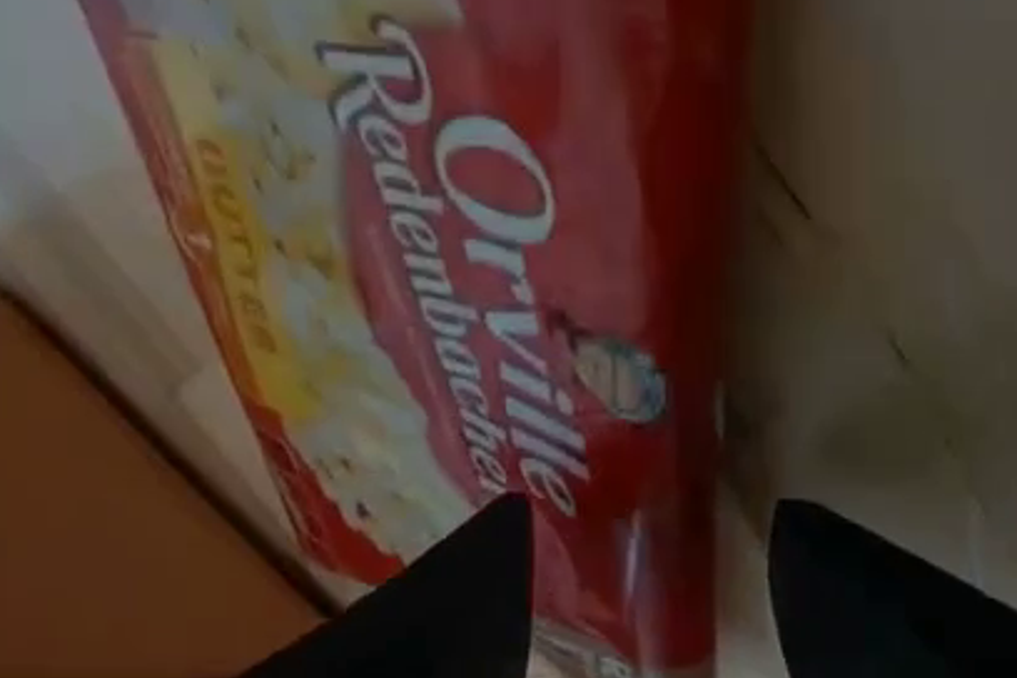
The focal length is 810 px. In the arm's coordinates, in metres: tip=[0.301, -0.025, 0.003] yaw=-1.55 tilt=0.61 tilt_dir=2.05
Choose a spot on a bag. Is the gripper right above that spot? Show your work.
Bag: pixel (432, 113)
Where the gripper would land: (665, 537)
Offset right in the picture ≈ -0.029 m
Offset up in the picture ≈ 0.054 m
Picture right, in the arm's axes = (cos(yaw), sin(yaw)) = (cos(-1.55), sin(-1.55)) = (0.021, -1.000)
Picture up, in the arm's axes = (-sin(yaw), cos(yaw)) = (1.000, 0.021)
Move = offset right * picture right + offset up * picture up = -0.029 * (0.021, -1.000) + 0.054 * (1.000, 0.021) = (0.053, 0.030) m
Goal = tip + move = (0.301, -0.025) + (0.053, 0.030) = (0.354, 0.005) m
Length of the move = sqrt(0.053^2 + 0.030^2) = 0.061 m
Lined up (within 0.02 m)? 0.061 >= 0.02, so no
